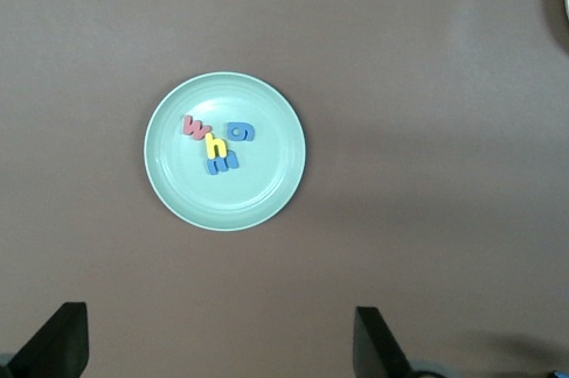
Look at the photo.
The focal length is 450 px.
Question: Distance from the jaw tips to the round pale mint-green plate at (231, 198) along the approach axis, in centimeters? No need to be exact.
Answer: 42 cm along the approach axis.

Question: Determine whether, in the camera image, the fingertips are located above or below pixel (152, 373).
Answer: The fingertips appear above pixel (152, 373) in the camera image.

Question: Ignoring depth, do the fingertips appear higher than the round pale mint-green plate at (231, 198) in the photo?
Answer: Nope.

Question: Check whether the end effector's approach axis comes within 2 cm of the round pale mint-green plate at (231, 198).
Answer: nope

